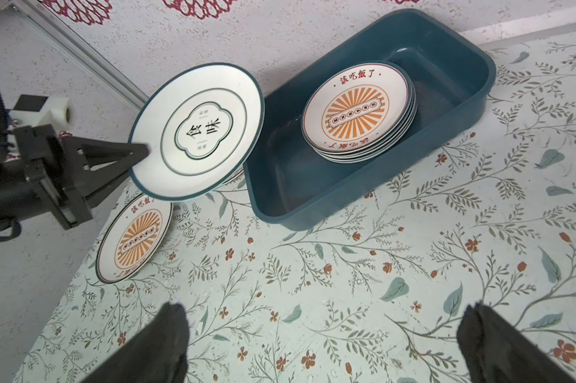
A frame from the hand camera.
Q: lateral offset of the dark teal plastic bin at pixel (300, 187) from the end effector's fingertips.
Options: right by 4.3 cm | left by 4.3 cm
Answer: left by 4.3 cm
In the approach direction, what's the distance between the fingertips and the dark teal plastic bin?
Options: 22.6 cm | 15.7 cm | 32.7 cm
Answer: 32.7 cm
